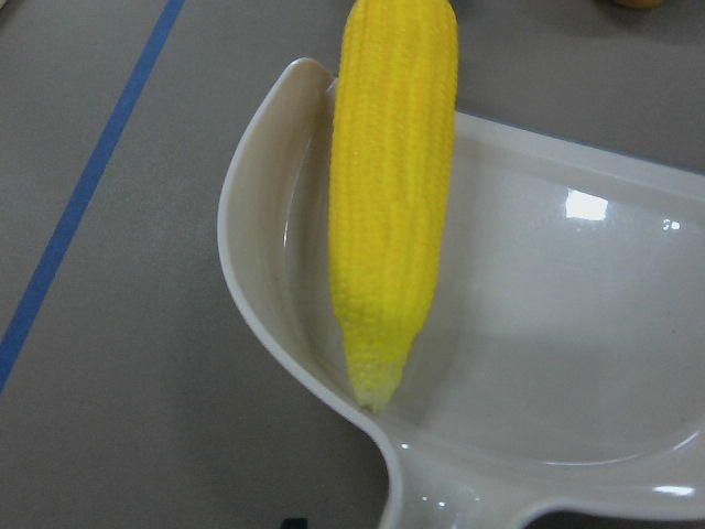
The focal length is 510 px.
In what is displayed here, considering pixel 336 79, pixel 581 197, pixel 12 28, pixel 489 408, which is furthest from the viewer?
pixel 12 28

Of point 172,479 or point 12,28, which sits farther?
point 12,28

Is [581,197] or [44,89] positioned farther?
[44,89]

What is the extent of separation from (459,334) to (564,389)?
45 mm

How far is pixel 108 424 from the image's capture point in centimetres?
20.2

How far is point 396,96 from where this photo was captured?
0.20 meters

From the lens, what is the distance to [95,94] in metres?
0.28

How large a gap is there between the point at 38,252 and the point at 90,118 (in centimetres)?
7.9

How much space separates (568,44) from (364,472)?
243mm

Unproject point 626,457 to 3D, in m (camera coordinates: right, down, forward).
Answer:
(0.102, 0.071, 0.190)

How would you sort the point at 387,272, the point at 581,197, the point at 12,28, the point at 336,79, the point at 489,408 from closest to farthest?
the point at 387,272
the point at 489,408
the point at 581,197
the point at 336,79
the point at 12,28

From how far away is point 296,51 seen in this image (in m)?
0.28

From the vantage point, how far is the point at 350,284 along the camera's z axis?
0.18 metres

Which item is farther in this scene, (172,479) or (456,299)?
(456,299)

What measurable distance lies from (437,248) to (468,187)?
6.1cm

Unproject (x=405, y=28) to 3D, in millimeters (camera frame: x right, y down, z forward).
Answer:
(21, -96, 206)

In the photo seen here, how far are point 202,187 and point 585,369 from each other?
7.41 inches

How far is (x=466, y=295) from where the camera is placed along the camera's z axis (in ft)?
0.71

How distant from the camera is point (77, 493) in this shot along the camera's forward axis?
7.55 inches

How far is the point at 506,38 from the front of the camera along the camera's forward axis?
28.1cm

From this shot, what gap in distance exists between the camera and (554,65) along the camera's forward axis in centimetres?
27.1

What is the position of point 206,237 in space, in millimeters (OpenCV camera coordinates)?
(-68, -14, 236)

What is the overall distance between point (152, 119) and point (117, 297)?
9.9 centimetres
